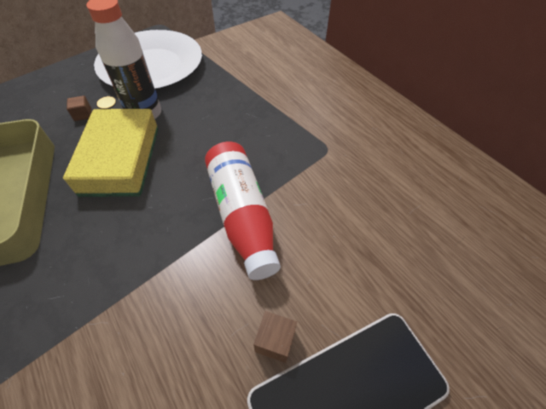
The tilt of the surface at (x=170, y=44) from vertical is 66°.
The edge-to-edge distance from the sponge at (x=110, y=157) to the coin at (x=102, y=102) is 0.04 m.
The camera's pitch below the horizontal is 55°.
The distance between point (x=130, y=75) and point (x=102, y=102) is 0.10 m.
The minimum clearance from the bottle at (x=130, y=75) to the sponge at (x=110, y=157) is 0.01 m.
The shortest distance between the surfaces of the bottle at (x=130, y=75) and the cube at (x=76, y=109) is 0.04 m.
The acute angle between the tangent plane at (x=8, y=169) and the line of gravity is 90°.
